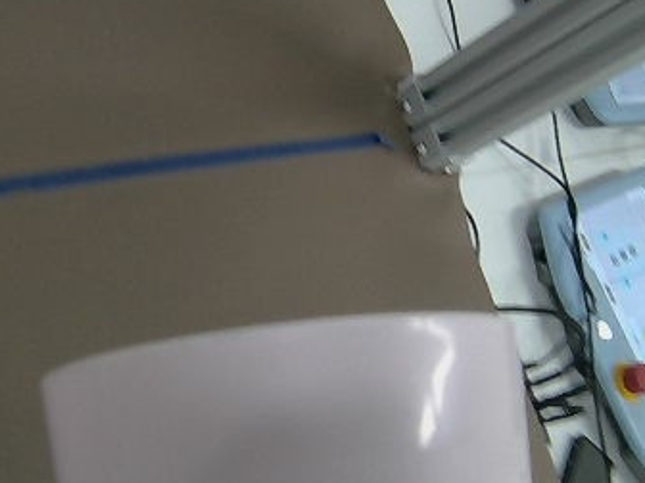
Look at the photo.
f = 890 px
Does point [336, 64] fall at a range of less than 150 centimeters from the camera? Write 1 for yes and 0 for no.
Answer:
1
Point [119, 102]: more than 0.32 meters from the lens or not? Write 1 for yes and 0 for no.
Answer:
1
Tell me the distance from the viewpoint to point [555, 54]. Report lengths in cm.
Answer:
53.4 centimeters.
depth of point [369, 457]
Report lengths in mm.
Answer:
123 millimeters.
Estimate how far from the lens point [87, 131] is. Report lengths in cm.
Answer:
48.1 centimeters.
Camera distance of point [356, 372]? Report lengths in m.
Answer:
0.124 meters.
